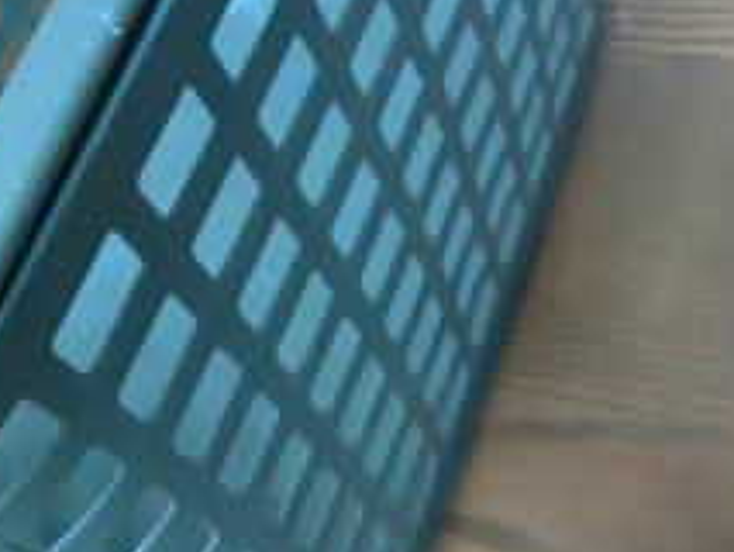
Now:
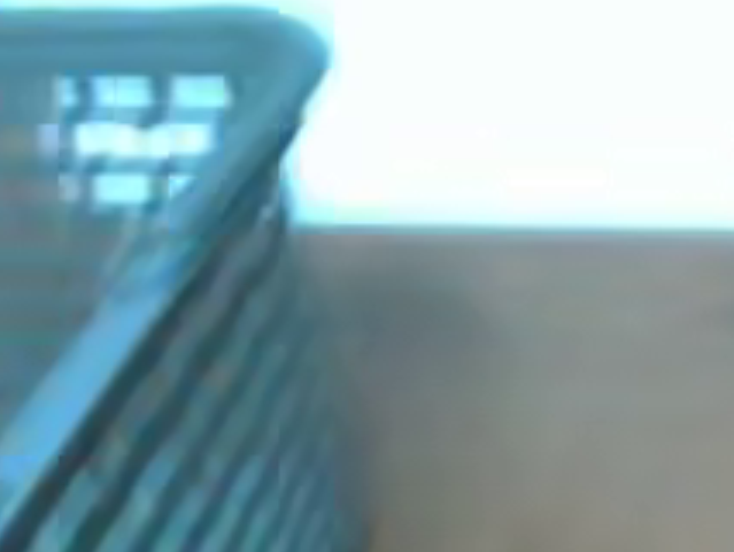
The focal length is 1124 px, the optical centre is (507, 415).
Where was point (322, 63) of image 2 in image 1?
out of view
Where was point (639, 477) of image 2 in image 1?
out of view
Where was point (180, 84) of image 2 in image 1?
out of view
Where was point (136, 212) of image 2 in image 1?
out of view
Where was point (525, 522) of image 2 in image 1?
out of view
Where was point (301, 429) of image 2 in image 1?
out of view
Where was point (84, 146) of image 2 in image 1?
out of view
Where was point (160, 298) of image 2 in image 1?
out of view
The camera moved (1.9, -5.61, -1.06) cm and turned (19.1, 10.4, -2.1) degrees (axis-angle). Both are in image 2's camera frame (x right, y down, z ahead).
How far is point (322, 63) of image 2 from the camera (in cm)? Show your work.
Match in image 1: out of view, so can't triangulate
Depth: about 36.0 cm
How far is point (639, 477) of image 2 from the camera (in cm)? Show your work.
Match in image 1: out of view, so can't triangulate
Depth: about 58.2 cm
